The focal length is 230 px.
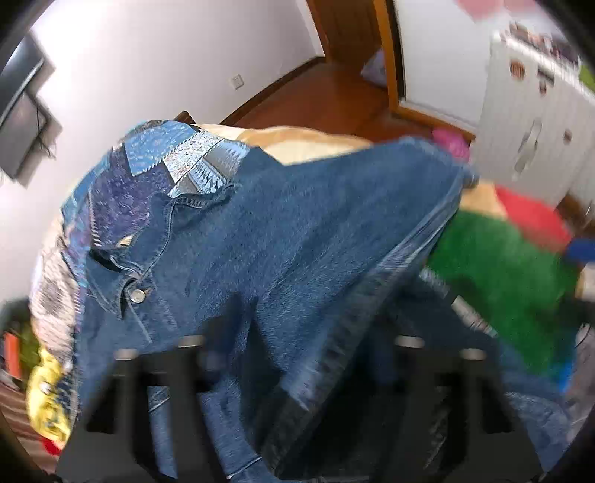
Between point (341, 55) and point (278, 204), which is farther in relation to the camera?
point (341, 55)

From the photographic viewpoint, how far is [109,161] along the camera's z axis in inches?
16.23

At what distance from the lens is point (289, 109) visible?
1.30 meters

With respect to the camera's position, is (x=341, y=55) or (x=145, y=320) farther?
(x=341, y=55)

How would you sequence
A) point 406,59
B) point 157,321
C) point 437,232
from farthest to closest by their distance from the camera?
point 406,59 > point 157,321 > point 437,232

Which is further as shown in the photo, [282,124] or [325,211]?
[282,124]

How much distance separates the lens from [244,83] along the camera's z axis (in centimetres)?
132.5

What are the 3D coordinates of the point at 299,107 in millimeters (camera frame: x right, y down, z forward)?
(10, -847, 1281)

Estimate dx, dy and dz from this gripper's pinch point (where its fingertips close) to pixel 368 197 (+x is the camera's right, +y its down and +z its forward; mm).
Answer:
(49, -65, 23)

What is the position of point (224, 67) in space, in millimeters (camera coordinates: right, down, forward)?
(-487, -1146, 1140)

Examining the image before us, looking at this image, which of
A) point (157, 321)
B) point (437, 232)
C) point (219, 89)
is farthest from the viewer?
point (219, 89)

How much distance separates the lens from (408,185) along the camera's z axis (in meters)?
0.16

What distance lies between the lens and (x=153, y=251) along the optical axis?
0.768 feet

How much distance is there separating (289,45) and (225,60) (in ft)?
2.00

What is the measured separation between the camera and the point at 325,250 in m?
0.13

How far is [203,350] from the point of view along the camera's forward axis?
0.241ft

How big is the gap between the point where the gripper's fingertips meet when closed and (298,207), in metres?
0.06

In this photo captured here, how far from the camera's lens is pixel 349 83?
1.29 metres

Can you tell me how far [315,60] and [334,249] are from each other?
215.7 cm

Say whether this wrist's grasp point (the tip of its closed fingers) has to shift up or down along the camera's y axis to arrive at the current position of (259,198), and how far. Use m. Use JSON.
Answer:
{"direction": "up", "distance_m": 0.066}

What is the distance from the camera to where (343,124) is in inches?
42.57

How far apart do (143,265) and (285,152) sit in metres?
0.22

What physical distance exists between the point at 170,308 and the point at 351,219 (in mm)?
189

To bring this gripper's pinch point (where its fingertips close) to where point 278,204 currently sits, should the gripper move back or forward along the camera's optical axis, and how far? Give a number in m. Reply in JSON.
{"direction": "forward", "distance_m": 0.030}

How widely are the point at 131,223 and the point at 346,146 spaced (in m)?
0.39

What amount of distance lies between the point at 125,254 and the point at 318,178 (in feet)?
0.86

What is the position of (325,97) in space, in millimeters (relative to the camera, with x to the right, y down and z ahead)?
(174, -924, 1266)
